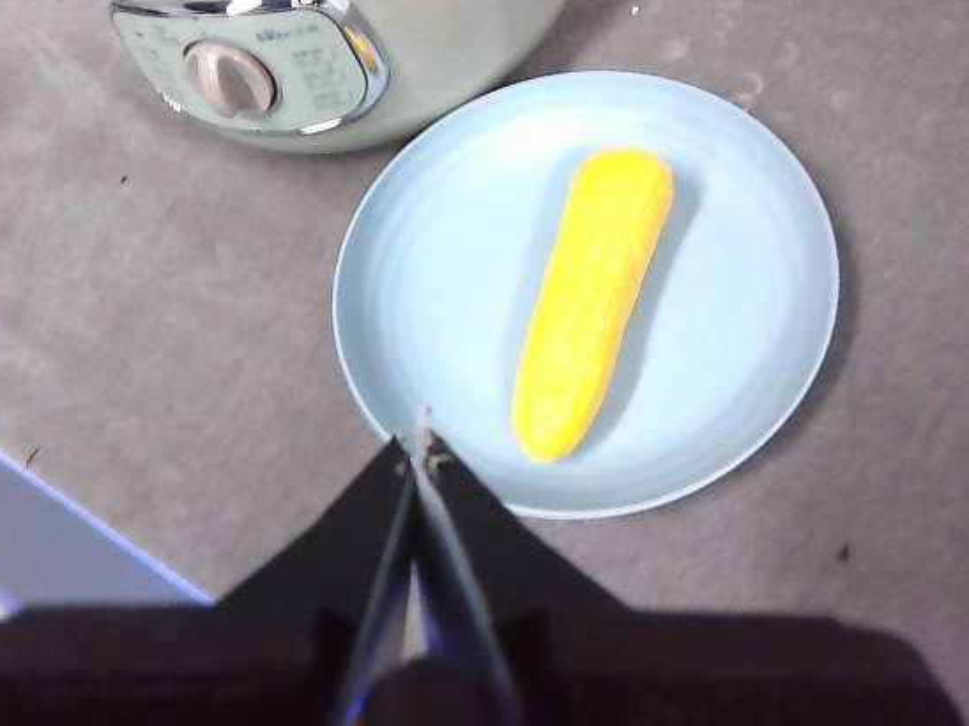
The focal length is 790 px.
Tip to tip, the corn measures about 13.2 cm.
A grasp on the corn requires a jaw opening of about 3.6 cm.
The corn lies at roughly 31.6 cm from the camera.
